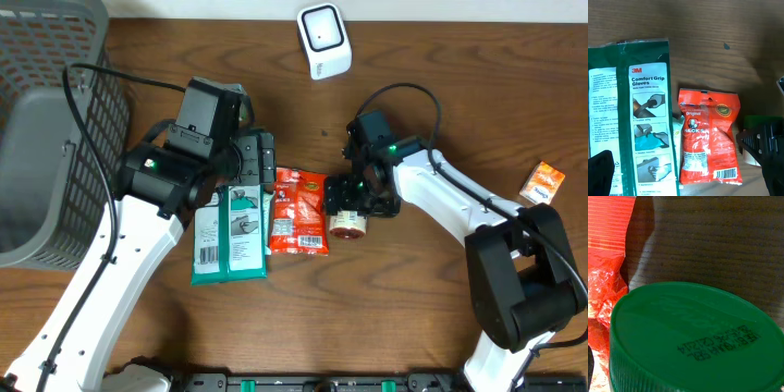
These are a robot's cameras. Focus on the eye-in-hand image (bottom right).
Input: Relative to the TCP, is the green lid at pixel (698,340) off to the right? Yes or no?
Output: yes
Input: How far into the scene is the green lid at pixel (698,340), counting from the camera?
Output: 63 millimetres
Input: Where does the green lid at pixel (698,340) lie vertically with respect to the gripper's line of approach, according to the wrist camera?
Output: up: 29 millimetres
